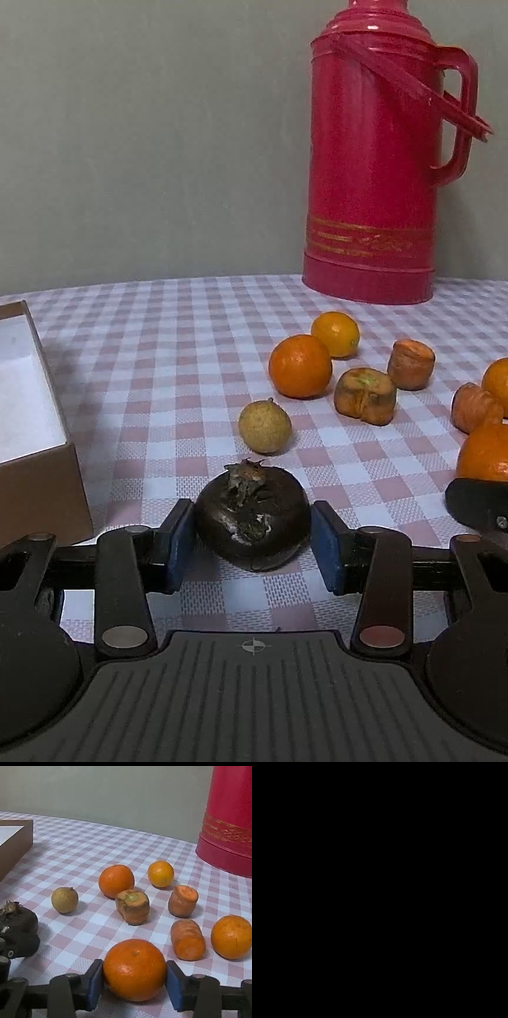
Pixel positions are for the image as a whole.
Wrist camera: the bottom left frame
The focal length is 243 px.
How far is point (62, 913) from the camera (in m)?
0.229
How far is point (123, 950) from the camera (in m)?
0.134
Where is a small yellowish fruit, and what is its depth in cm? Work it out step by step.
Position in the image: (64, 900)
Opposite edges: (64, 886), (64, 915)
Apparent size = 915 - 886 = 29 px
True size: about 2.7 cm
Depth = focal length * true size / apparent size = 243 * 2.7 / 29 = 22.6 cm
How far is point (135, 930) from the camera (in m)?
0.224
